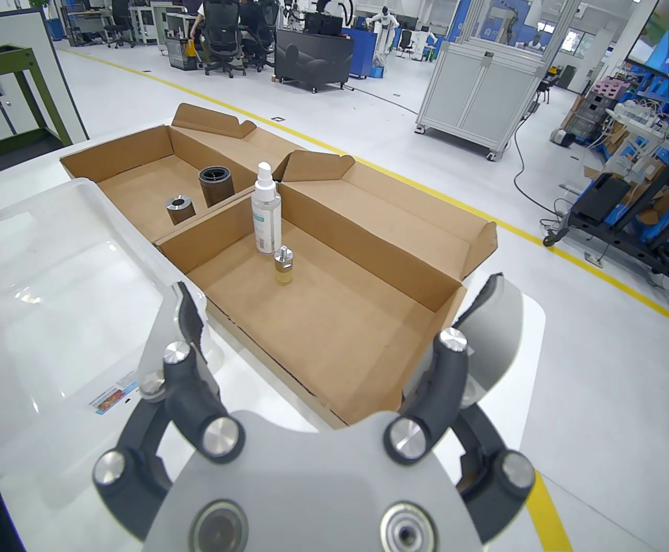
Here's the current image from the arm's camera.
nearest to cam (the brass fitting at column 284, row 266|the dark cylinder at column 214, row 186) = brass fitting
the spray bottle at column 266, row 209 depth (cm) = 33.3
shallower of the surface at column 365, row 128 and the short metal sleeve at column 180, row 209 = short metal sleeve at column 180, row 209
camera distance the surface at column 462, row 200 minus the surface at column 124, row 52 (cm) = -224.8
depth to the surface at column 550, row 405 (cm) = 92.4
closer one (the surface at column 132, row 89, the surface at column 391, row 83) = surface at column 132, row 89
